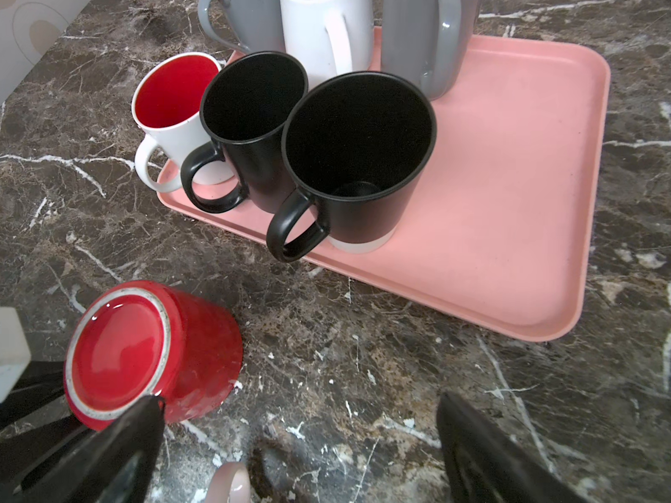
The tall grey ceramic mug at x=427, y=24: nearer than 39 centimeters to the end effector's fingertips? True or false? True.
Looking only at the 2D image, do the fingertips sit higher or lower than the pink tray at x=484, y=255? Lower.
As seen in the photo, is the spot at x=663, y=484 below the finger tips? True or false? True.
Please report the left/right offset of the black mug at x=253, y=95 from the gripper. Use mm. left by 35
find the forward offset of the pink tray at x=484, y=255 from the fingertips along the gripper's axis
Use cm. 13.4
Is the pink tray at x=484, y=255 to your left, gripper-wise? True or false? False.
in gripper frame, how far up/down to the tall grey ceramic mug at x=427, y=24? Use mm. up by 133
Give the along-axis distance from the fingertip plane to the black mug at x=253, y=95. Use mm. 204
